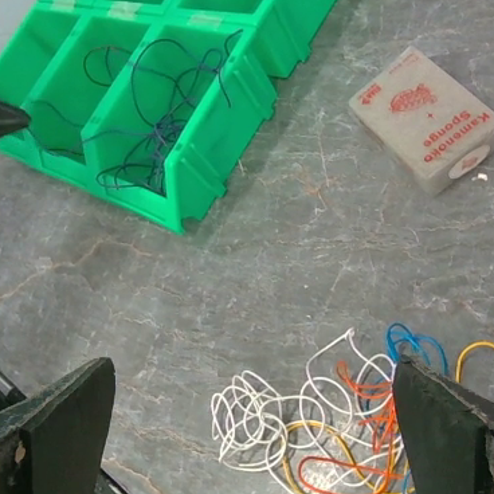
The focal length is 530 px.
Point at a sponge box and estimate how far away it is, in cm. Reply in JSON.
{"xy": [424, 116], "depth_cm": 39.7}
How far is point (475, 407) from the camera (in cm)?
10.4
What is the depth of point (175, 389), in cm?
44.1
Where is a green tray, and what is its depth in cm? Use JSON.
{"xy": [227, 26], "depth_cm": 45.4}
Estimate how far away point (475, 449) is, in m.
0.10
